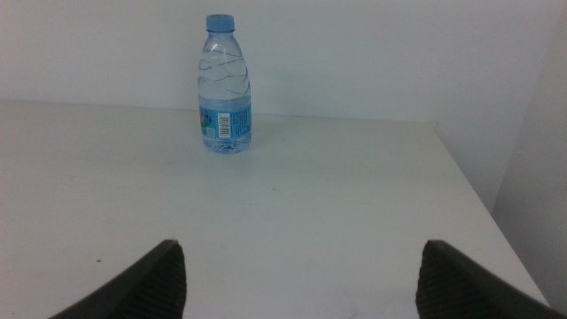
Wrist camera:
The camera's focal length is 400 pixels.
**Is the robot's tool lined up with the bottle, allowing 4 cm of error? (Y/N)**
N

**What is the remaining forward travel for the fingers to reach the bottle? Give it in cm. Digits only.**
38.2

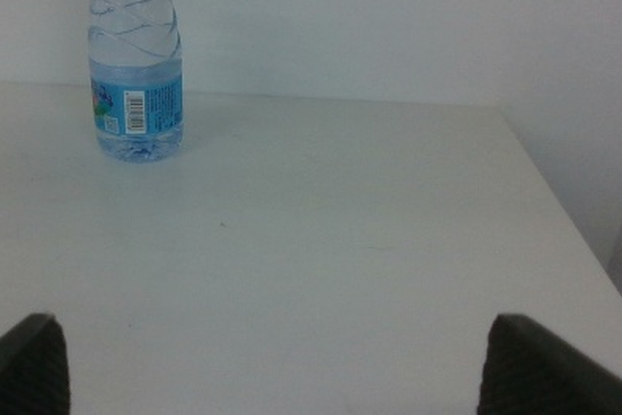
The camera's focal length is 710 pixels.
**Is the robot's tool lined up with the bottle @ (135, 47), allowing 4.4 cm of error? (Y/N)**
N

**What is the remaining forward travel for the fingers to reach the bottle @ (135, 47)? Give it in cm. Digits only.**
38.3

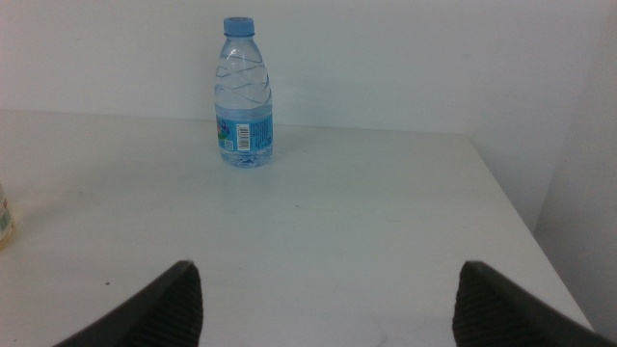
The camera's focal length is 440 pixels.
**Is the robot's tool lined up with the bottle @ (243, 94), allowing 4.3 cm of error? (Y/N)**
N

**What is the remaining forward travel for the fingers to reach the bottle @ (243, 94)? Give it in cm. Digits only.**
38.2

